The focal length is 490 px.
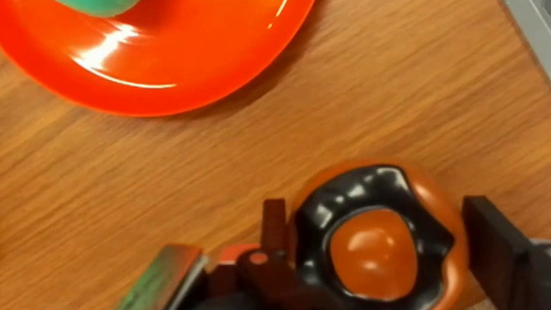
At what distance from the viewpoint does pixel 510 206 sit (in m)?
0.255

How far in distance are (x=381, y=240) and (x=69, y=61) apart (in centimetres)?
19.2

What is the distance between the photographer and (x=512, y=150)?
0.826 ft

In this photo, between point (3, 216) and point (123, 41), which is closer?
point (123, 41)

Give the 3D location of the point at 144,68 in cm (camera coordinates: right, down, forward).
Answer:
(-6.7, -4.4, 26.0)

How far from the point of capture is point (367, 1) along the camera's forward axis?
251 mm

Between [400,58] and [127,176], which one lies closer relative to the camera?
[400,58]

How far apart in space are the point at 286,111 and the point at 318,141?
0.023 m

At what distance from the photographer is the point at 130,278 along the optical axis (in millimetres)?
279

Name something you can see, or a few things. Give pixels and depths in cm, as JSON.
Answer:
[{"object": "table", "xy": [184, 180], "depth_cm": 27.0}, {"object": "doughnut", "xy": [373, 254], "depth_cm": 15.2}]

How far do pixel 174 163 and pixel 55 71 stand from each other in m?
0.075

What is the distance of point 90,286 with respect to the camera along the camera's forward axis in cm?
28.2

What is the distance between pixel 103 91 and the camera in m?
0.256

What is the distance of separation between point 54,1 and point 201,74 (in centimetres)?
8.4

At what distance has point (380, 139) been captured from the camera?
0.845ft

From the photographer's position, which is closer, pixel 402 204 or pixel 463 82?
pixel 402 204

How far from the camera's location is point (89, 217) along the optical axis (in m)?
0.277

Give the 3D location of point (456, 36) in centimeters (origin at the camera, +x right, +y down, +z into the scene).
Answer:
(9.2, -6.0, 24.9)
